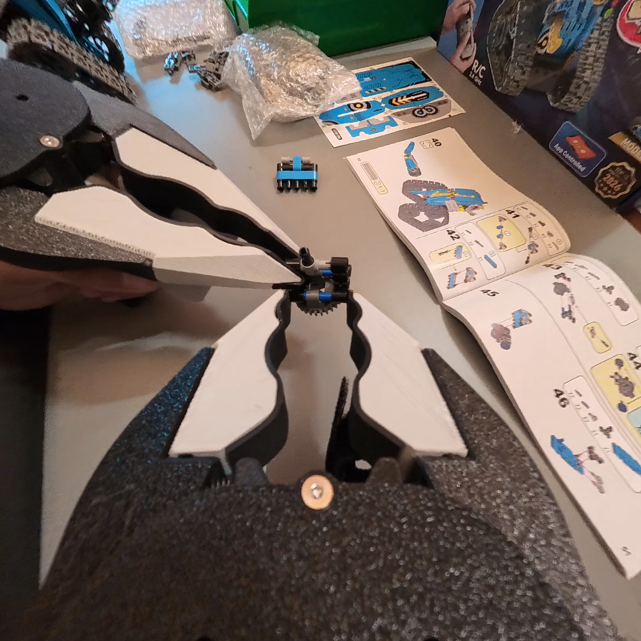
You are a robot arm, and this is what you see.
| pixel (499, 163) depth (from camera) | 11 in |
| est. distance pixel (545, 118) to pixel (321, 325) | 13 in |
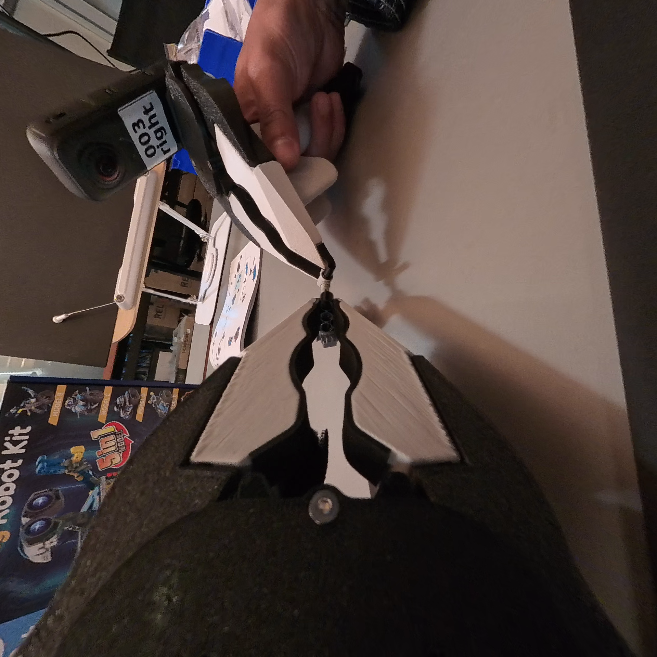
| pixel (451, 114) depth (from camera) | 6 in |
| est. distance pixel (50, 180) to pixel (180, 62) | 15 in |
